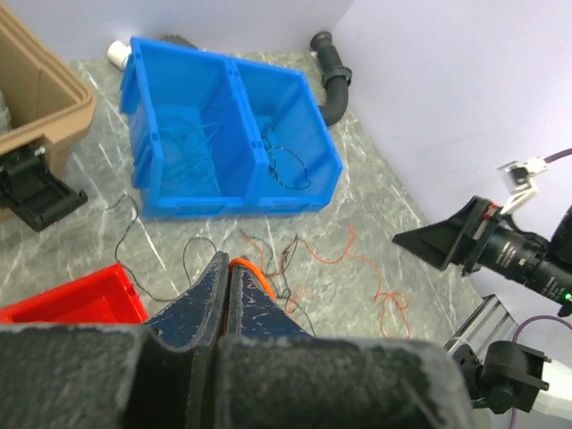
Relative to the camera, the surface at x=51, y=189 sits at a depth of 0.338 m.
Relative to the camera, the surface at x=321, y=314 sits at a depth of 0.607 m.
Relative to the camera, the surface at x=555, y=268 sits at a depth of 0.460 m.
Relative to the camera, the surface at x=322, y=97 sits at a depth of 0.893 m.
Relative to the camera, the surface at x=354, y=359 sits at a depth of 0.033 m.
